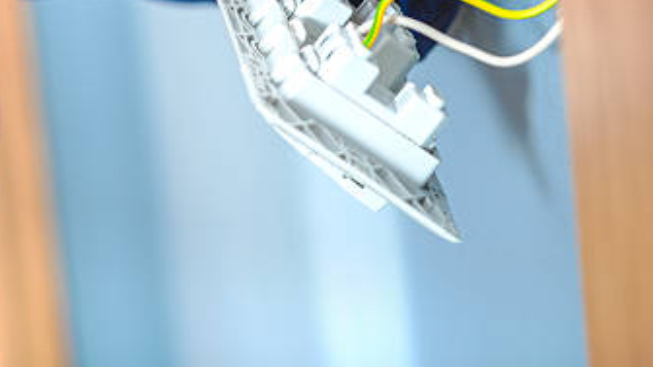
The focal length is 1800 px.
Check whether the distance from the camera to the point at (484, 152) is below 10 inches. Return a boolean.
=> false
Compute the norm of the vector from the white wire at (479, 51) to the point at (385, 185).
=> about 2.7 inches
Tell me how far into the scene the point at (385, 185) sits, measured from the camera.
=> about 20.5 inches
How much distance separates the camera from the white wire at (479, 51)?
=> about 22.2 inches
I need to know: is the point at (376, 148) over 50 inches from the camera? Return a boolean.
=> false
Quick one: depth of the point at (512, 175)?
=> about 22.0 inches
